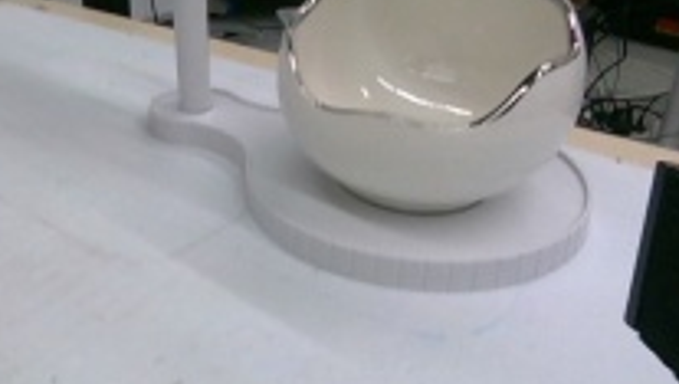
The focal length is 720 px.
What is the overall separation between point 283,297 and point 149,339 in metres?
0.06

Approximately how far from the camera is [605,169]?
41.6 cm

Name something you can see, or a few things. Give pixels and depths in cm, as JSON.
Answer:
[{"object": "eggshell bowl", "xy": [431, 83], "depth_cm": 37.7}]

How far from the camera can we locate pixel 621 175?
16.11 inches

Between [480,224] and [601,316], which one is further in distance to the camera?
[480,224]

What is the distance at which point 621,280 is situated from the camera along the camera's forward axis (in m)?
0.32

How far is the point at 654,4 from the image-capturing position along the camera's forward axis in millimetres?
2629

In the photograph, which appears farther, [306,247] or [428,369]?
[306,247]

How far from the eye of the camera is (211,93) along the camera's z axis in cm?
43.3

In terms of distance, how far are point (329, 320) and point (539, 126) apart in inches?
4.40

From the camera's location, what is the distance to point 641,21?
2674 millimetres

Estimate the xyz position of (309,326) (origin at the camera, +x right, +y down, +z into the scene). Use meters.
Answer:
(-0.012, 0.052, 0.282)

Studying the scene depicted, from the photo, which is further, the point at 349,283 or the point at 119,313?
the point at 349,283

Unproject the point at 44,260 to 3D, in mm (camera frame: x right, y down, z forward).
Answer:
(-132, 31, 304)

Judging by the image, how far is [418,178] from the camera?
0.989ft

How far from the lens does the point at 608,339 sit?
0.949ft

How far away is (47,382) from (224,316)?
0.237ft

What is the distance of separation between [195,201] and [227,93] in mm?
116
